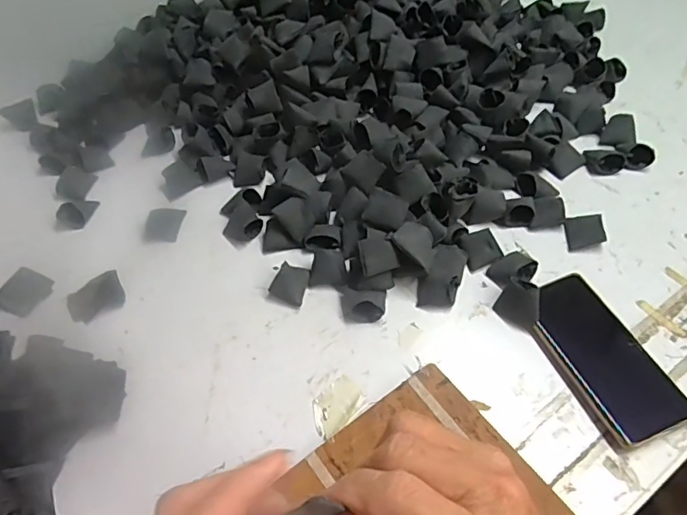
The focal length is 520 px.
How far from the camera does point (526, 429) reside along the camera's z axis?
0.436m

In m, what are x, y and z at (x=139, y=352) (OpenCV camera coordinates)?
(-0.196, 0.092, 0.497)

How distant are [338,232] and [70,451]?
0.321 m

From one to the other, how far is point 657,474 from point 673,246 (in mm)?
246

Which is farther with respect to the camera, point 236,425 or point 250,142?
point 250,142

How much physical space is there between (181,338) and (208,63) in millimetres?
367

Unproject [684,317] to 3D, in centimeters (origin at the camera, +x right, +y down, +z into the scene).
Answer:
(32.7, 5.8, 49.4)

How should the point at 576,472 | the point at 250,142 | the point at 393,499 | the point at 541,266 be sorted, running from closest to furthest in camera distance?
the point at 393,499 → the point at 576,472 → the point at 541,266 → the point at 250,142

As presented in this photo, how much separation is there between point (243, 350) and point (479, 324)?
0.229m

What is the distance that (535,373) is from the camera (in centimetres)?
46.7

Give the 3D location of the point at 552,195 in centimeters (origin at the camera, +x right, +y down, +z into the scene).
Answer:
(23.4, -6.9, 57.8)

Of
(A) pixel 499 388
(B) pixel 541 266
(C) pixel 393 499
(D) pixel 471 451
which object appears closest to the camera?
(C) pixel 393 499

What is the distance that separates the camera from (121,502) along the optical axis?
1.376 feet

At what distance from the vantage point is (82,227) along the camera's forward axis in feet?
1.941

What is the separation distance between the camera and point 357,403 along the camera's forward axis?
45.7 cm

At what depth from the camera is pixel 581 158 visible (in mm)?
616

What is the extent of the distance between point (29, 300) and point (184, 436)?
239 mm

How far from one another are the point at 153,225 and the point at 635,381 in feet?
1.682

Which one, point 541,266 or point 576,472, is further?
point 541,266

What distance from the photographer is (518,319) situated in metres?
0.499

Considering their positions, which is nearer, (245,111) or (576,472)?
(576,472)

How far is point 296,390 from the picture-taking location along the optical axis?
1.542ft

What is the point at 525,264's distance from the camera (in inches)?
20.80
